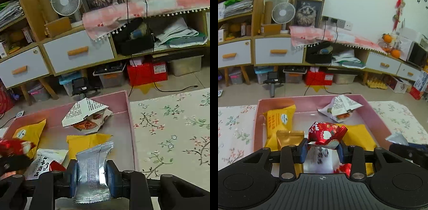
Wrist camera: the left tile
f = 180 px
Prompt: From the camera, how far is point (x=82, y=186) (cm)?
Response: Estimated at 11.6 cm.

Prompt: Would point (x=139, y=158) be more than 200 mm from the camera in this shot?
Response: yes

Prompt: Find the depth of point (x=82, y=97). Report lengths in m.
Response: 0.966 m or so.

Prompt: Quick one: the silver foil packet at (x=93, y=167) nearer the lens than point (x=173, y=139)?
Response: yes

